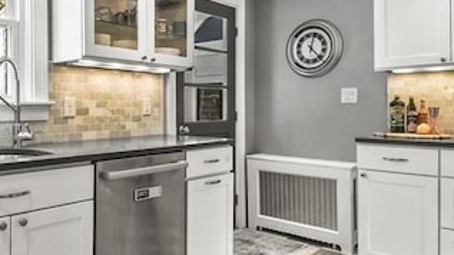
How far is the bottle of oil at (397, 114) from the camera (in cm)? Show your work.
Edges: (397, 95), (397, 132)
Real span ~ 29.3 cm
Span in pixels = 132 - 95 = 37 px
Focal length ~ 420 px
Depth = focal length * real span / span in pixels = 420 * 29.3 / 37 = 332.6 cm
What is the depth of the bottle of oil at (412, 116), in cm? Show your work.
Edges: (412, 96), (412, 132)
Real span ~ 27.8 cm
Span in pixels = 132 - 96 = 36 px
Depth = focal length * real span / span in pixels = 420 * 27.8 / 36 = 324.3 cm
